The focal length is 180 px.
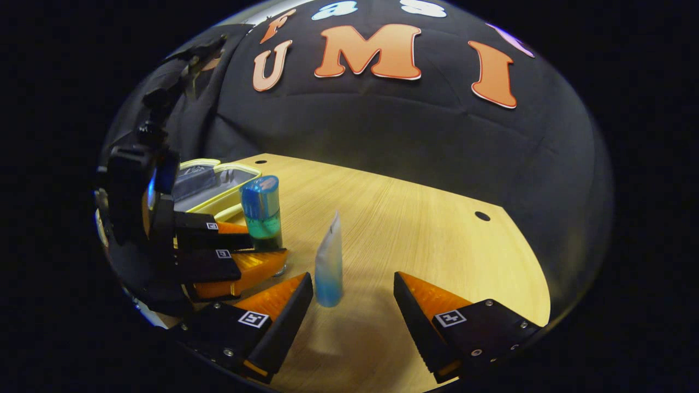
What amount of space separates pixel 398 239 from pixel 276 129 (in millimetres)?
702

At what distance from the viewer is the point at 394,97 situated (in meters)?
0.431

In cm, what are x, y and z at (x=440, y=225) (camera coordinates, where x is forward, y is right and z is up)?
(35.2, 19.5, -6.1)

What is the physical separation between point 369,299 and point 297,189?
36.2cm

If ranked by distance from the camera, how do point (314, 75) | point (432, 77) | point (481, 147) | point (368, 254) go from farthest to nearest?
point (314, 75), point (481, 147), point (432, 77), point (368, 254)

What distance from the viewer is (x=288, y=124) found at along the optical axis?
2.065 ft

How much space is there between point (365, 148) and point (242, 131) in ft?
2.258

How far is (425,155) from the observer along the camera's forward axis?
0.502 metres

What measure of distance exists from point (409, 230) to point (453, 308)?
0.259m

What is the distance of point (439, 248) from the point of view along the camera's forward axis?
11.17 inches

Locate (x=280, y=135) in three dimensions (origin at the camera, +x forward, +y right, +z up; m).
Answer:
(0.672, -0.311, 0.326)

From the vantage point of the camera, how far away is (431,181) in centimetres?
54.5

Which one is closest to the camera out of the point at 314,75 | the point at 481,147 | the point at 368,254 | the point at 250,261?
the point at 250,261

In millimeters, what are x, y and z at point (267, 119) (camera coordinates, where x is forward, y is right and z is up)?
(647, -385, 420)

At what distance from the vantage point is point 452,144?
444mm

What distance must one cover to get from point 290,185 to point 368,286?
1.224ft

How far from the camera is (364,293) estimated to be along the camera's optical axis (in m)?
0.198

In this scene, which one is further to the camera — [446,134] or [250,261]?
[446,134]

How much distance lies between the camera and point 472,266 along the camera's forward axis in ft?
0.787

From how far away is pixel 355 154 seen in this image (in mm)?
601

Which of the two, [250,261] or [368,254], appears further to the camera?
[368,254]

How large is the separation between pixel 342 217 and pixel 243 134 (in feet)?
2.677

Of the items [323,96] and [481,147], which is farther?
[323,96]
